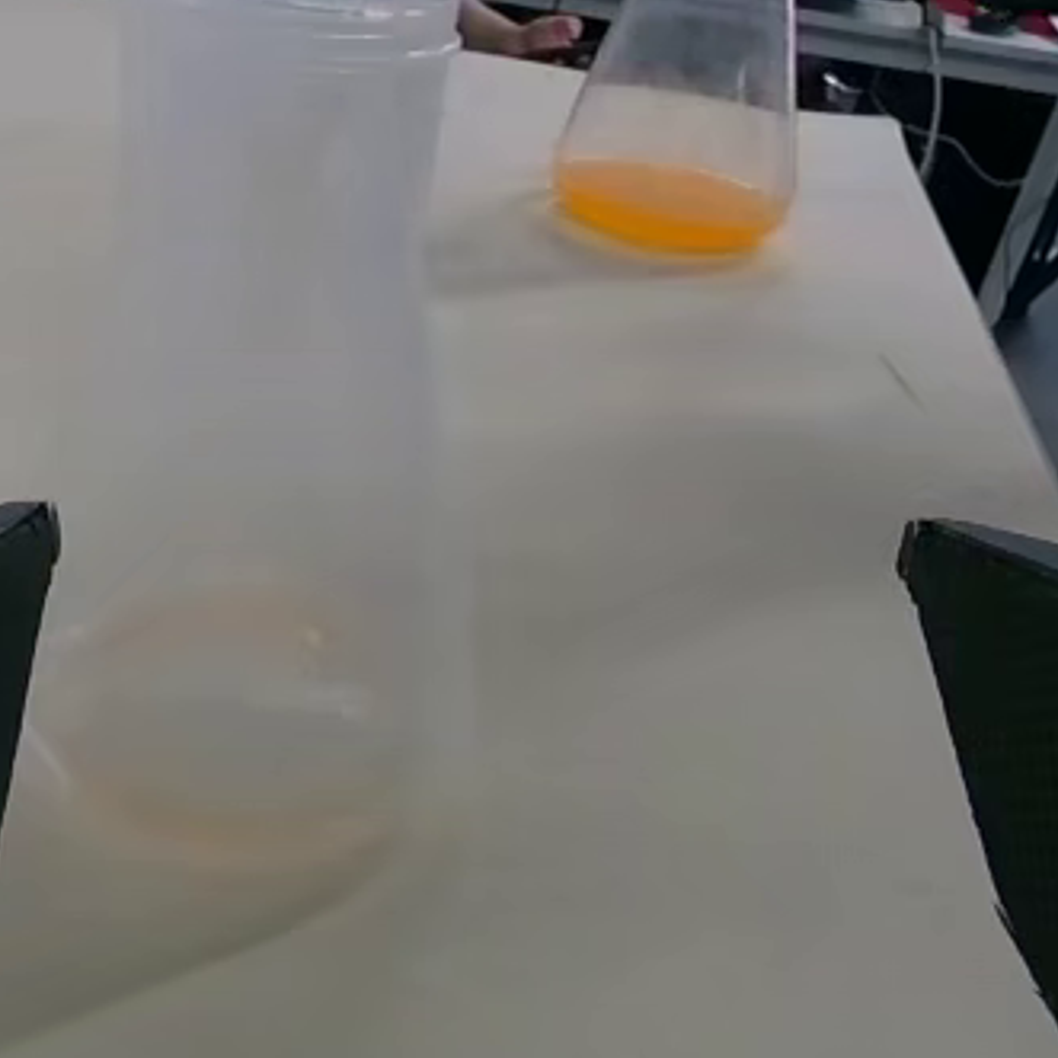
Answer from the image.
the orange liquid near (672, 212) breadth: 3.3 centimetres
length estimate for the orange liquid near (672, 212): 8.0 centimetres
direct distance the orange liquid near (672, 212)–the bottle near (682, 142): 2.6 centimetres
